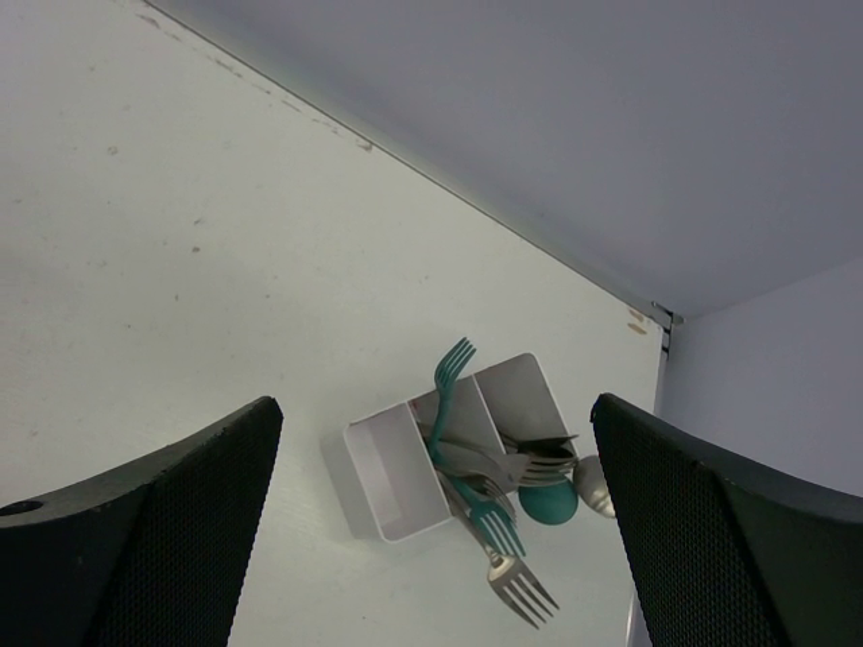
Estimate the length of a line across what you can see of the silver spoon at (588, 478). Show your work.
Physical span ≈ 4.1 cm
Edges: (583, 458), (599, 514)
Apparent span = √((599 − 583)² + (514 − 458)²) = 58 px
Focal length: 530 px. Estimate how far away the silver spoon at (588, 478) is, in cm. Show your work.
Depth = focal length × physical span / apparent span = 530 × 4.1 / 58 = 37.5 cm
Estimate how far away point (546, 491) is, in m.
0.379
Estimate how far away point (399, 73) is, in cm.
53.6
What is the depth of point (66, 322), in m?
0.393
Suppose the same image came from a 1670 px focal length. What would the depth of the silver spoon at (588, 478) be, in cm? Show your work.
Depth = focal length × physical span / apparent span = 1670 × 4.1 / 58 = 118.1 cm
